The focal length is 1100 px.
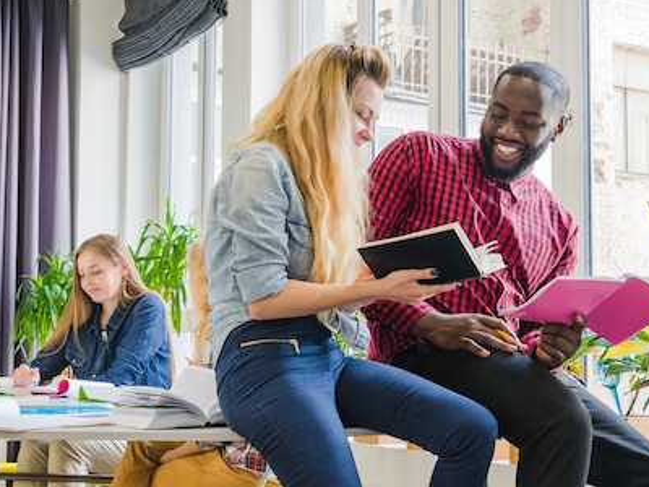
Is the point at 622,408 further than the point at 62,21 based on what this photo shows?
No

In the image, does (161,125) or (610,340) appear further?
(161,125)

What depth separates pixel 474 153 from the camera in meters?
2.25

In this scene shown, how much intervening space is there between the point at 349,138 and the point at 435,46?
178cm

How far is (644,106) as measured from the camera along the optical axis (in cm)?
298

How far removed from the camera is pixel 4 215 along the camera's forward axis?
5.65 metres

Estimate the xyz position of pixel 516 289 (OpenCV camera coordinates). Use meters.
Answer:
(0.39, 0.09, 2.23)

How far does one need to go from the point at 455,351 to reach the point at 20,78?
431 centimetres

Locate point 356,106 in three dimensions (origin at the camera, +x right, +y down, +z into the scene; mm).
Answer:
(59, -256, 2064)

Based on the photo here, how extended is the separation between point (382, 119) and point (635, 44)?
1242mm

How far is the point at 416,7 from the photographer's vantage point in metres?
3.94

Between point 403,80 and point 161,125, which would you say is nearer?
point 403,80

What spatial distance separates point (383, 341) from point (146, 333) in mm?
1416

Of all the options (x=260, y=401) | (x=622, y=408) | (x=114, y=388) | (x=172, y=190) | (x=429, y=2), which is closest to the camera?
(x=260, y=401)

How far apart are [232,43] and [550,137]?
280cm

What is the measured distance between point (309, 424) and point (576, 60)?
1.78 metres

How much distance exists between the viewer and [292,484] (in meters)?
1.72

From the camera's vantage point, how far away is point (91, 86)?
5.95 meters

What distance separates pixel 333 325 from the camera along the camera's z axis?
200 cm

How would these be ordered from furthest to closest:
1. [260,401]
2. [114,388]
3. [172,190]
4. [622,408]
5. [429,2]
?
[172,190] → [429,2] → [622,408] → [114,388] → [260,401]

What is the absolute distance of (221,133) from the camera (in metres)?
5.17

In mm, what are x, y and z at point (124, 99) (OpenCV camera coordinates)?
(-1070, -768, 5990)

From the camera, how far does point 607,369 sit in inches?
100
